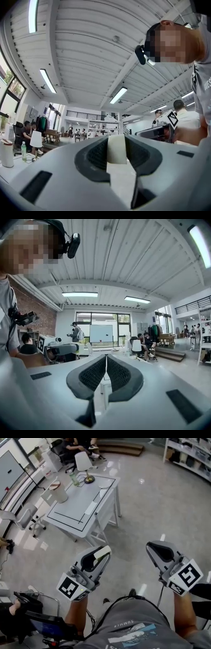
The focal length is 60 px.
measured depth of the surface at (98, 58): 4.5 feet
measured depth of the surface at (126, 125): 22.3 feet
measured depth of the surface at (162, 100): 9.5 feet
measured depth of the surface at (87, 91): 8.9 feet
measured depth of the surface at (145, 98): 9.1 feet
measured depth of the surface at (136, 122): 18.9 feet
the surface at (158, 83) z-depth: 5.9 feet
